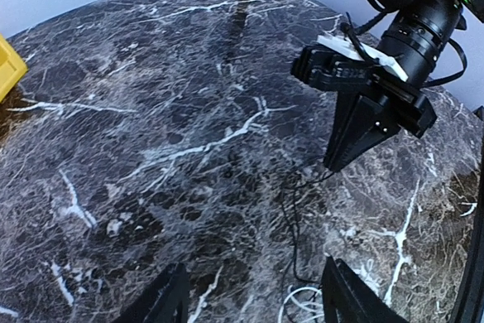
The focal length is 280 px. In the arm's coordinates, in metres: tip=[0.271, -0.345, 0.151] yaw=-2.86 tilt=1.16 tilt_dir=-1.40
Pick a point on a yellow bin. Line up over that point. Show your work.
Yellow bin: pixel (9, 68)
Going straight down, the gripper lands at: (213, 307)
Gap right in the picture: about -0.268 m
Gap up in the picture: about 0.191 m
Picture right, in the arm's axes = (cos(yaw), sin(yaw)) = (cos(-2.86), sin(-2.86)) = (-0.961, -0.278)
Picture up, in the arm's axes = (-sin(yaw), cos(yaw)) = (0.278, -0.961)
Move = gap right * picture right + gap up * picture up = -0.268 * (-0.961, -0.278) + 0.191 * (0.278, -0.961) = (0.311, -0.109) m
Target = tip + move = (0.271, -0.345) + (0.311, -0.109) = (0.582, -0.454) m
Distance to move = sqrt(0.311^2 + (-0.109)^2) = 0.330 m
Lined up before moving (within 0.02 m)? 0.330 >= 0.02, so no
